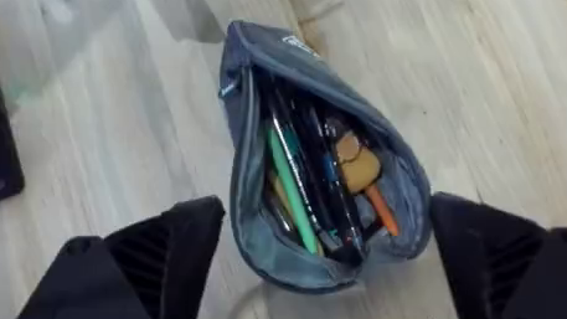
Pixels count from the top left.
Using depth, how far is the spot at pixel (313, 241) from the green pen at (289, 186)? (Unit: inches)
My estimate is 2 inches.
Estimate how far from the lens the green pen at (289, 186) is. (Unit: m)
About 0.36 metres.
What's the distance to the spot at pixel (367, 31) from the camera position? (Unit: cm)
The spot at pixel (367, 31) sits about 40 centimetres away.
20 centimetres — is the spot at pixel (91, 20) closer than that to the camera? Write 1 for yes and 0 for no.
0
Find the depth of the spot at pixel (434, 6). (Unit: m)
The spot at pixel (434, 6) sits about 0.40 metres away.
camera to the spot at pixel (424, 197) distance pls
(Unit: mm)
Looks like 289 millimetres.
